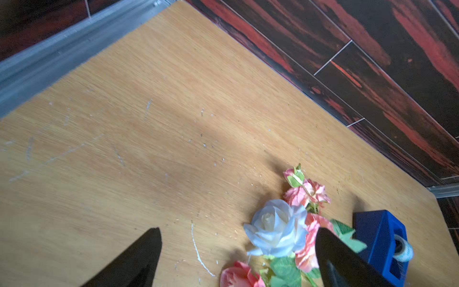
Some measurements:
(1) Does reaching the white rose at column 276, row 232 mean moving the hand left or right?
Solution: Right
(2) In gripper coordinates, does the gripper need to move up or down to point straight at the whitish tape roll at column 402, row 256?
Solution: Down
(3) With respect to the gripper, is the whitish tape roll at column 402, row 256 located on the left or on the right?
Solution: Right
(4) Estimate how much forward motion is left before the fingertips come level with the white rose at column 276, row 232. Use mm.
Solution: Approx. 75 mm
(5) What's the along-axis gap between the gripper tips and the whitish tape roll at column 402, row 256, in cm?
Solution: Approx. 10.3 cm
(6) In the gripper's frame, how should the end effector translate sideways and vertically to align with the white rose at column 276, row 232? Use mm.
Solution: 55 mm right, 100 mm down
